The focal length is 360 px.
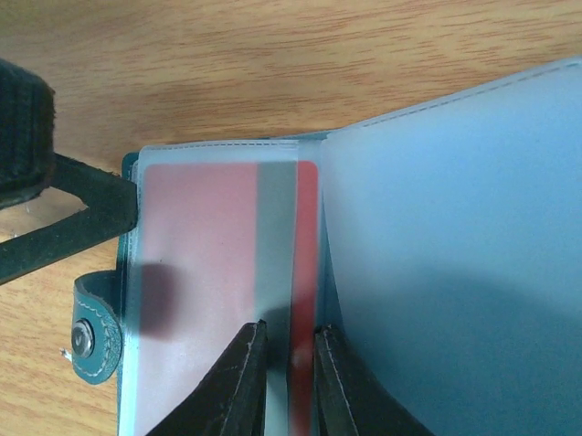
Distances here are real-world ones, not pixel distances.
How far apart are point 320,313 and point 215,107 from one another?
74 mm

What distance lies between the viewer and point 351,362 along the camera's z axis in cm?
7.0

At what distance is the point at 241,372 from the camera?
0.222ft

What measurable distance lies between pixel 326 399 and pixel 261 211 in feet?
0.155

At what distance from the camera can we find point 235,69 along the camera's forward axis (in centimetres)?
11.6

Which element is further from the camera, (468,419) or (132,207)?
(132,207)

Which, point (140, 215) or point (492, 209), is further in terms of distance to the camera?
point (140, 215)

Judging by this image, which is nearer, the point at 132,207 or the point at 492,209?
the point at 492,209

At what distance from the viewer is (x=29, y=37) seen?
15.7 centimetres

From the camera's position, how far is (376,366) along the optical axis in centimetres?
8.8

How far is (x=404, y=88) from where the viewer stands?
96 mm

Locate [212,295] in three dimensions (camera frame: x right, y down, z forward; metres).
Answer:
(-0.022, 0.022, 0.100)

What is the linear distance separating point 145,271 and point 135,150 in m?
0.048

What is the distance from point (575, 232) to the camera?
2.91 inches

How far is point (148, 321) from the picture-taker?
0.349 ft

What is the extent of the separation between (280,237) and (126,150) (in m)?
0.076

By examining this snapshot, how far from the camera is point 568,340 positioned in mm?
73

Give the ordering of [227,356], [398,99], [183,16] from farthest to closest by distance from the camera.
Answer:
[183,16] > [398,99] > [227,356]

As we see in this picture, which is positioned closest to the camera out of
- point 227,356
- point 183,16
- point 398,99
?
point 227,356

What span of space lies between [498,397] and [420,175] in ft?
0.170

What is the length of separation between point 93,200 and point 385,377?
9.5 cm

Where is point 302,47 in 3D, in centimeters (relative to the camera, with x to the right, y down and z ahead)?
(0.4, -5.2, 10.8)

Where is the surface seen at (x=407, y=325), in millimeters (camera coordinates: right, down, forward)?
(28, 26, 86)
